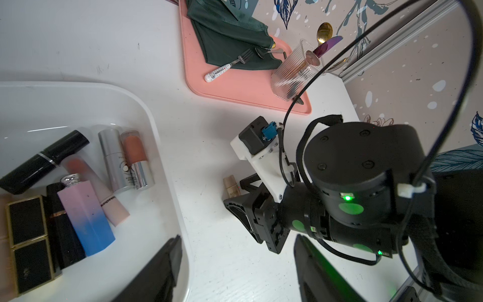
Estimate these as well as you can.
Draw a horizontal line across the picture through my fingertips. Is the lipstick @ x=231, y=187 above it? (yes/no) yes
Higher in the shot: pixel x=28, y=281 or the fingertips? the fingertips
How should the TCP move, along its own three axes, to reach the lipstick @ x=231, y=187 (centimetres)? 1.2 cm left, 9.6 cm down, 16.3 cm forward
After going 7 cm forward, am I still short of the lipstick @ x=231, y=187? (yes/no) yes
